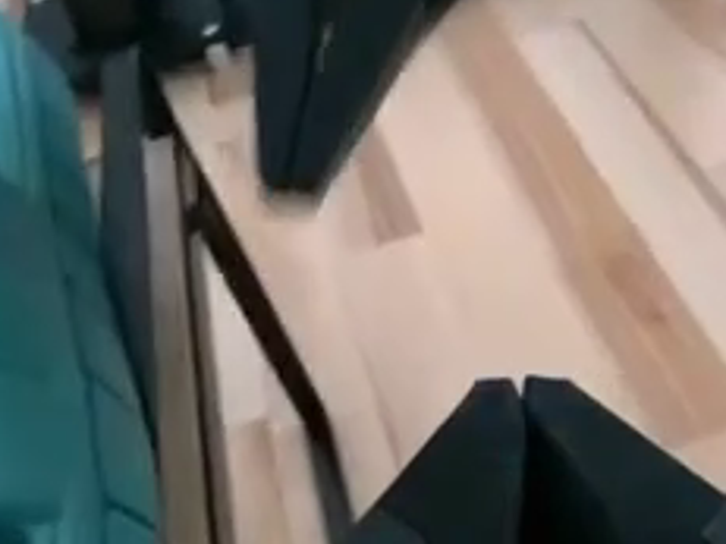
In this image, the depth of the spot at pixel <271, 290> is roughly 47.9 cm.
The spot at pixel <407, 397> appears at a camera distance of 41.6 cm.
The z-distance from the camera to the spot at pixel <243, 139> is 57.4 cm.
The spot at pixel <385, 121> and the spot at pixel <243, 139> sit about 8.0 cm from each other.
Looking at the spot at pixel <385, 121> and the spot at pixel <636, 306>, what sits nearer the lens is the spot at pixel <636, 306>.
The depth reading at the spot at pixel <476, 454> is 8.2 cm.
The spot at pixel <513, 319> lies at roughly 43.5 cm from the camera.
